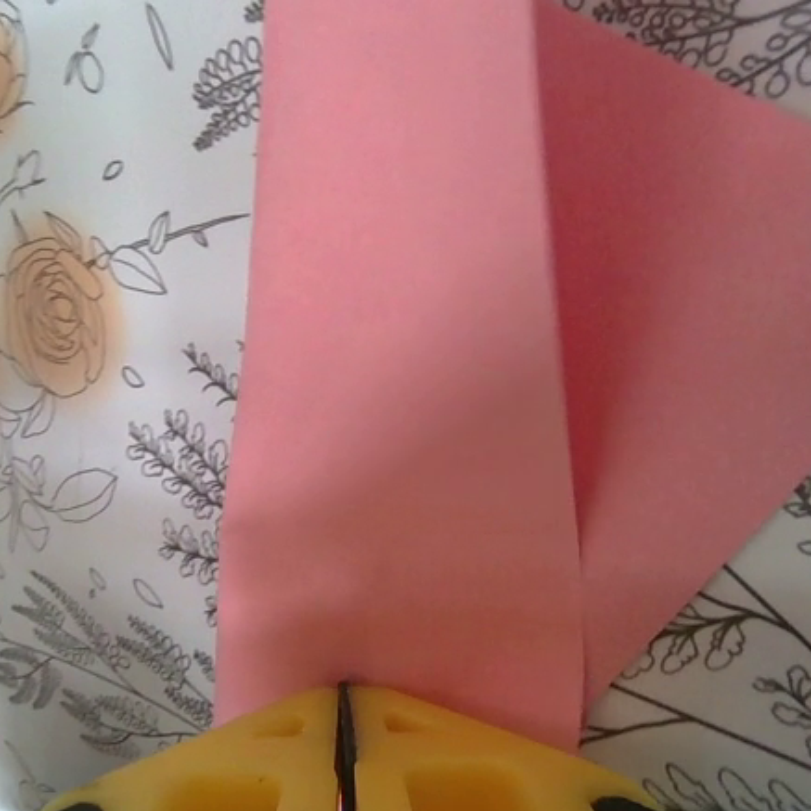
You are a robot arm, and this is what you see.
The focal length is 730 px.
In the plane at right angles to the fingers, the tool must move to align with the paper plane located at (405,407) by 0.7 centimetres to the right and 4.1 centimetres up.
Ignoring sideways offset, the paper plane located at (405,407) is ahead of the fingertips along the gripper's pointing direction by 0.5 centimetres.
